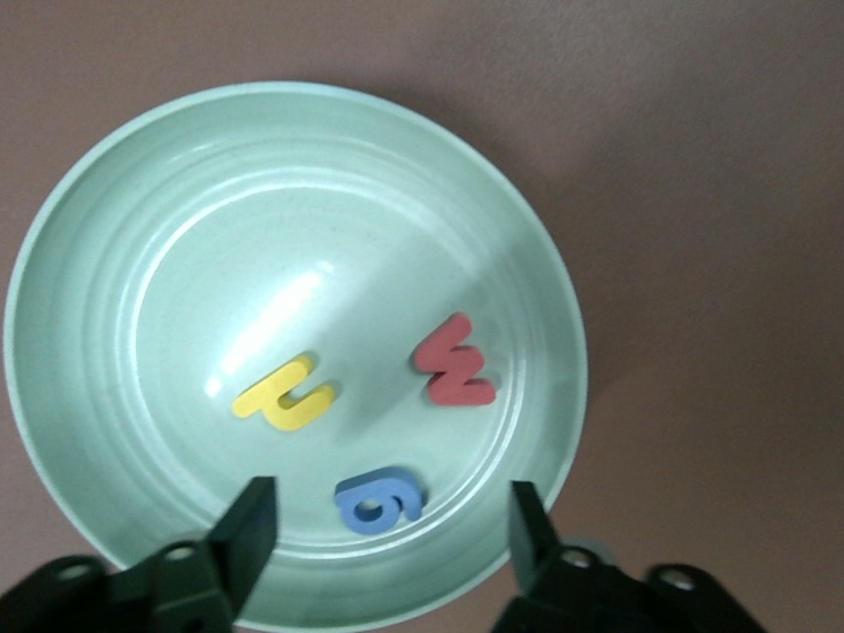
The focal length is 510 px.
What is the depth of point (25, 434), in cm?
17.9
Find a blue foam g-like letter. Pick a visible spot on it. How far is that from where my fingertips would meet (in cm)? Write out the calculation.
Where the fingertips would meet: pixel (393, 515), depth ≈ 16.4 cm
Blue foam g-like letter: pixel (381, 500), depth ≈ 20.4 cm
Ahead = object depth - fingertip depth = 20.4 - 16.4 = 4.0 cm
Right of the fingertips ≈ -0.7 cm
Down from the fingertips ≈ 0.9 cm
Total distance = √(ahead² + right² + down²) = √(4.0² + (-0.7)² + 0.9²) = 4.2 cm
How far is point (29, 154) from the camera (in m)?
0.184
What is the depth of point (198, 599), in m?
0.089
